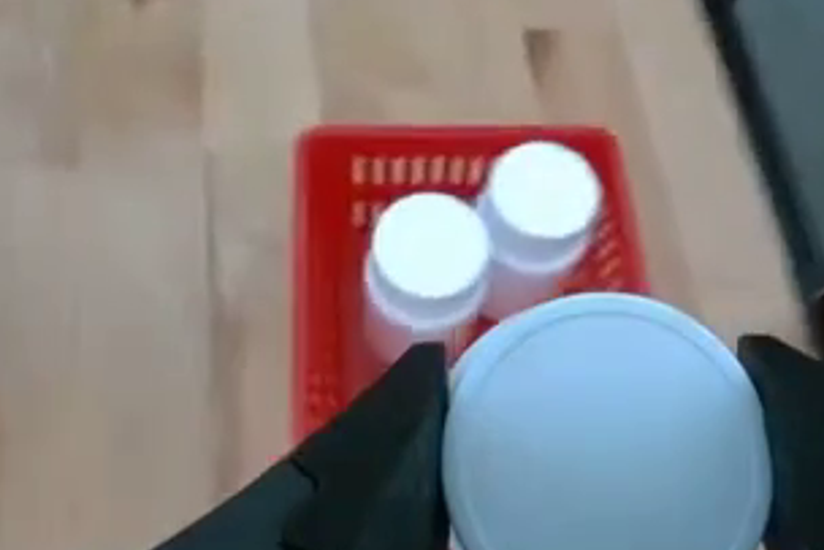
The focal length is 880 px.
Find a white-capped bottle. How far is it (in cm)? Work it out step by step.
Pixel: (538, 207)
Opposite edges: (490, 231), (593, 226)
Size in pixels = sqrt((593 - 490)**2 + (231 - 226)**2) = 103 px
True size ~ 3.3 cm
Depth = focal length * true size / size in pixels = 880 * 3.3 / 103 = 28.2 cm
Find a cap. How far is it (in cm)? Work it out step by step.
Pixel: (603, 424)
Opposite edges: (445, 494), (763, 438)
Size in pixels = sqrt((763 - 445)**2 + (494 - 438)**2) = 323 px
True size ~ 3.4 cm
Depth = focal length * true size / size in pixels = 880 * 3.4 / 323 = 9.3 cm
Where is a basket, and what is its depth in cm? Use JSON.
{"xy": [364, 166], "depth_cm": 30.8}
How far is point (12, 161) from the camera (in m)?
0.338
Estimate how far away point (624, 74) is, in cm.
40.6
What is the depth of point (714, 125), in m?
0.400
